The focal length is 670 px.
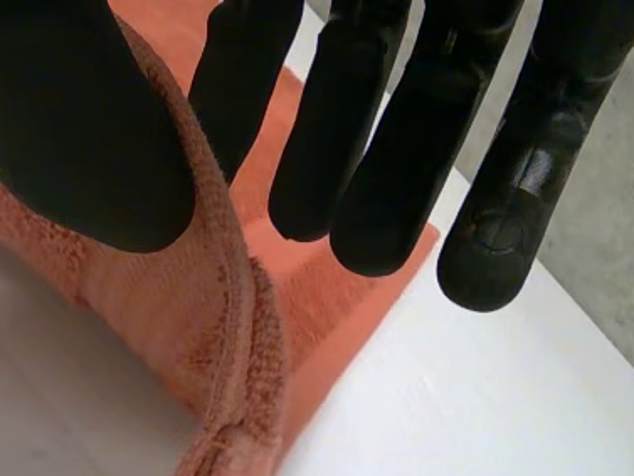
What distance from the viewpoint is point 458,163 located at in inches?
26.00

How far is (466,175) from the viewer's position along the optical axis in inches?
26.00

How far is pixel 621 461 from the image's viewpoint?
43.5cm

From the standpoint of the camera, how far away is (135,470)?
0.172 m

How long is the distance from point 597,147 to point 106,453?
55.6 cm

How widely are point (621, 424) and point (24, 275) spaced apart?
1.459 ft

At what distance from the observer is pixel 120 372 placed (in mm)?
190

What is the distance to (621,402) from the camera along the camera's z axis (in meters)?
0.522

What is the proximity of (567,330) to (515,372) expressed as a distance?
16.7 centimetres

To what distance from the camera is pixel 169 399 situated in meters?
0.197

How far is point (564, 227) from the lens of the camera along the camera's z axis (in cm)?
63.7

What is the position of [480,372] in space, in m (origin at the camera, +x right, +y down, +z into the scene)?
(0.090, 0.075, 0.368)

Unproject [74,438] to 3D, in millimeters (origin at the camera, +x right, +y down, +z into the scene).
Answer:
(-63, 52, 165)

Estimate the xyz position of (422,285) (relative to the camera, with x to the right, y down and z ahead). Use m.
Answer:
(0.062, 0.028, 0.397)

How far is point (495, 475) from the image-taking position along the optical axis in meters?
0.301
